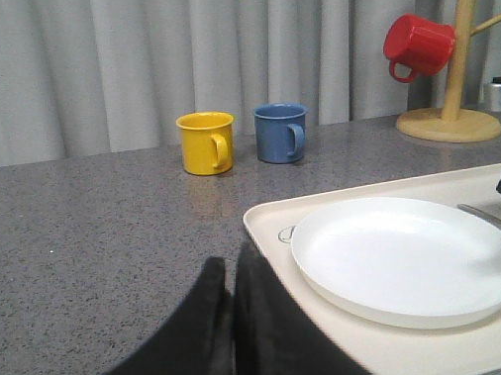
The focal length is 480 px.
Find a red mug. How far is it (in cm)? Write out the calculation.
Location: (420, 44)
Edge pixels: (386, 41), (448, 60)
Size in pixels = √((448 - 386)² + (60 - 41)²) = 65 px
Real size ≈ 9.2 cm
Distance from the camera = focal length × real size / size in pixels = 480 × 9.2 / 65 = 67.9 cm
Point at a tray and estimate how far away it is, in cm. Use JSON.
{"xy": [424, 363], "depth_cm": 31.4}
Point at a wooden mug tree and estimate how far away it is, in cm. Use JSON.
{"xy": [449, 124], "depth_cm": 75.1}
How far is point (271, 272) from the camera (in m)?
0.102
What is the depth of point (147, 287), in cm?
41.1
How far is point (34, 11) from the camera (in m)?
0.661
